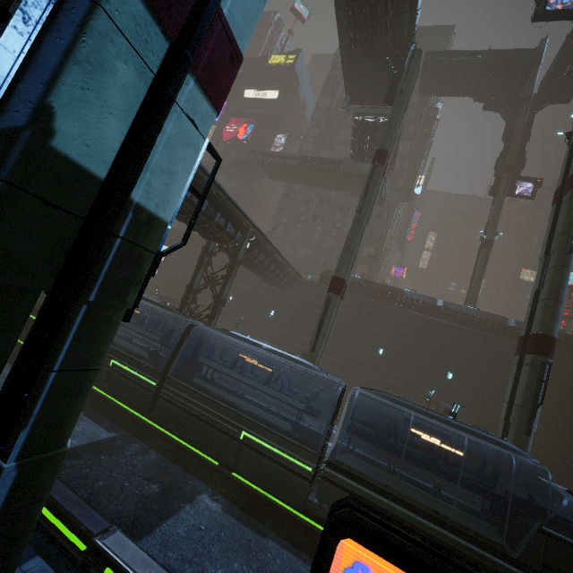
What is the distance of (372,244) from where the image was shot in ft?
139

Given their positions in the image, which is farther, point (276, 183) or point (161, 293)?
point (276, 183)

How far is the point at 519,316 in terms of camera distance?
6475cm

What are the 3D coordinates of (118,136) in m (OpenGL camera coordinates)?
(-1.98, 1.77, -3.38)

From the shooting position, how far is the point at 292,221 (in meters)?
47.2

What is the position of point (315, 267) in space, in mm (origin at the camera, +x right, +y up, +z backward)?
(4478, 2963, -44094)

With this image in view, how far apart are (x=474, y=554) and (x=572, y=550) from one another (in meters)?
2.66

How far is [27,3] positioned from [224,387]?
50.7 ft

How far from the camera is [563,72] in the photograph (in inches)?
1185

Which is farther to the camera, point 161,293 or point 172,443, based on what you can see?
point 161,293

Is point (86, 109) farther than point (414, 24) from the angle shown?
No

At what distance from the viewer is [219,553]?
9.02 meters

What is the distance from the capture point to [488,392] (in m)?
24.7

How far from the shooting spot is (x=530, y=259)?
65.4 meters

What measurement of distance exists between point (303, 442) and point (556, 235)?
16934 millimetres

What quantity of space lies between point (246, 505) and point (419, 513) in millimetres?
6604

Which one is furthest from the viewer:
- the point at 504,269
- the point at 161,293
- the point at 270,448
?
the point at 504,269

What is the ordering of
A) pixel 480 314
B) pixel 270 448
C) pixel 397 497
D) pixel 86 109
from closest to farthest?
pixel 86 109
pixel 397 497
pixel 270 448
pixel 480 314

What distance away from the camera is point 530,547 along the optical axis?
877 centimetres

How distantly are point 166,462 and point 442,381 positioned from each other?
2354cm

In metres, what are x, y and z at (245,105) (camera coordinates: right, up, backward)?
(-8.14, 36.23, -57.25)

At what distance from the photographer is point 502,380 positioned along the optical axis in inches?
962

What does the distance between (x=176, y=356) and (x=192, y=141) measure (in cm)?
1205
